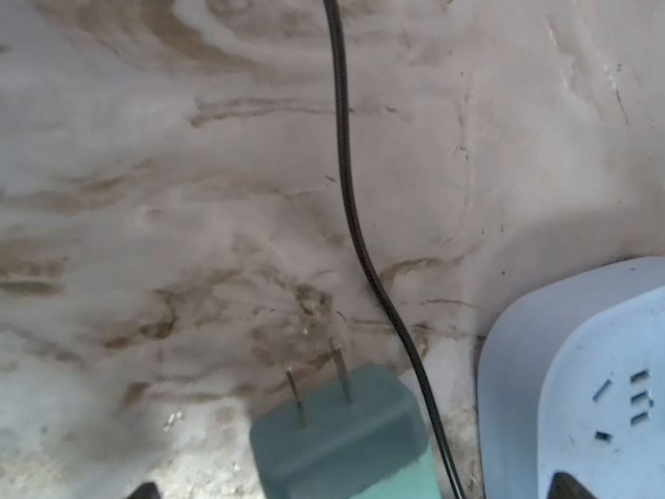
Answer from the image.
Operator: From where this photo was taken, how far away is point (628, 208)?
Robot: It's 0.149m away.
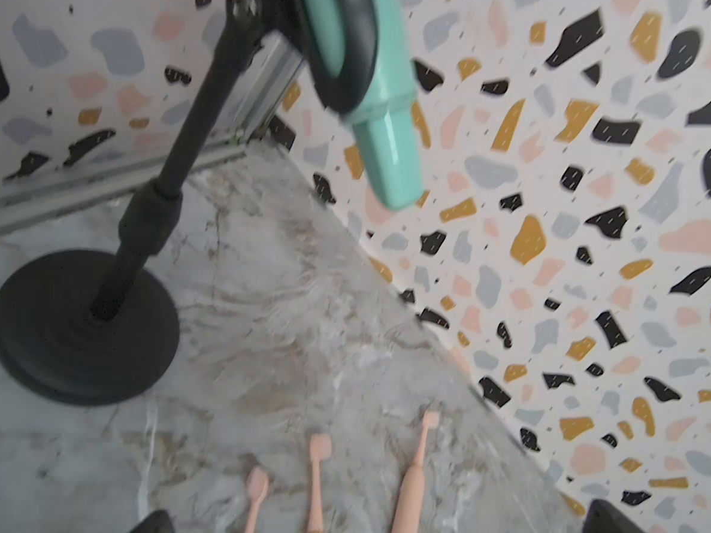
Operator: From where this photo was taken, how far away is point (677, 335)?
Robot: It's 0.485m away.
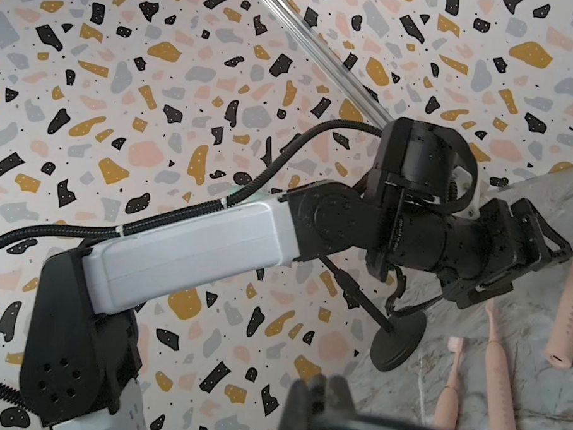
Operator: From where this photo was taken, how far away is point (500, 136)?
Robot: It's 0.751m away.
